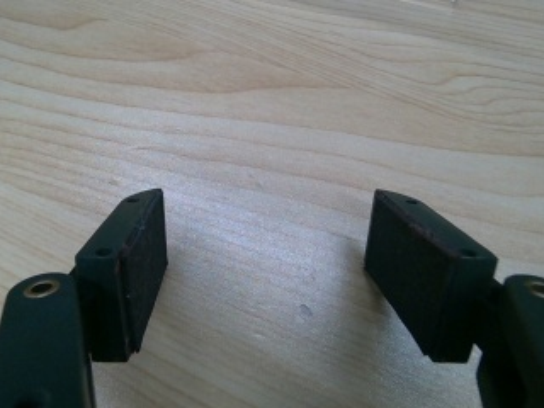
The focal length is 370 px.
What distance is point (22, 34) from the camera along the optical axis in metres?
0.147

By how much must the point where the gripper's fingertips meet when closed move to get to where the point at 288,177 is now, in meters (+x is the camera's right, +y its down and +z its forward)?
(0.007, -0.015, 0.009)

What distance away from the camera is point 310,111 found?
0.137 m

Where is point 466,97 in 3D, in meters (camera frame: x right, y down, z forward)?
(0.073, -0.040, 0.146)

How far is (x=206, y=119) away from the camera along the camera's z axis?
13.1cm

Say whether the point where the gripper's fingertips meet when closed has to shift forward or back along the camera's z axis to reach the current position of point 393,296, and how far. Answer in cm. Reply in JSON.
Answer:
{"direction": "back", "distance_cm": 2.8}

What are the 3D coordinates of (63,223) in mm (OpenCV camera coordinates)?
(-63, 6, 107)

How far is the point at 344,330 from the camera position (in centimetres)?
9.9

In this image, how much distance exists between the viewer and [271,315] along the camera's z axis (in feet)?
0.325

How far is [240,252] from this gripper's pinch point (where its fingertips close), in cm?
1.2

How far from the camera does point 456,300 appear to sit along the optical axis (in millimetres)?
70

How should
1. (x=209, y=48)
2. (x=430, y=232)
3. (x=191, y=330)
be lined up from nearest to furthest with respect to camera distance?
(x=430, y=232) < (x=191, y=330) < (x=209, y=48)

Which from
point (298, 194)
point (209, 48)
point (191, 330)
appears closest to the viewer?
point (191, 330)

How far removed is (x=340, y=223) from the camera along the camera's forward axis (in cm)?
11.5

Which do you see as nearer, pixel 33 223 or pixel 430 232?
pixel 430 232

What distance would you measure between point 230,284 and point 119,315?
4.2cm

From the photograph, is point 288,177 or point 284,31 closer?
point 288,177

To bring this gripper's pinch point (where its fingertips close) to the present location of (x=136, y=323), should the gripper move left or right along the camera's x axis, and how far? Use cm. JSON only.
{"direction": "left", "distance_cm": 2.4}

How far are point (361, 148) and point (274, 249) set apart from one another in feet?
0.159

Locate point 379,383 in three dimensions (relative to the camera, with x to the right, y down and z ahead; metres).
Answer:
(0.026, 0.044, 0.094)

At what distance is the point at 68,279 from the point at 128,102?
90 mm

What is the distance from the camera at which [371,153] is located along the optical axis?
129mm

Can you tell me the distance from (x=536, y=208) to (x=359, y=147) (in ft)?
0.188

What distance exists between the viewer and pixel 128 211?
7.8 cm

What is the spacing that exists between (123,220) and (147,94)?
77 millimetres

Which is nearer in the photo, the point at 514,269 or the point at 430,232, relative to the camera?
the point at 430,232

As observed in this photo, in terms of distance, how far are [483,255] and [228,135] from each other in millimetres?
86
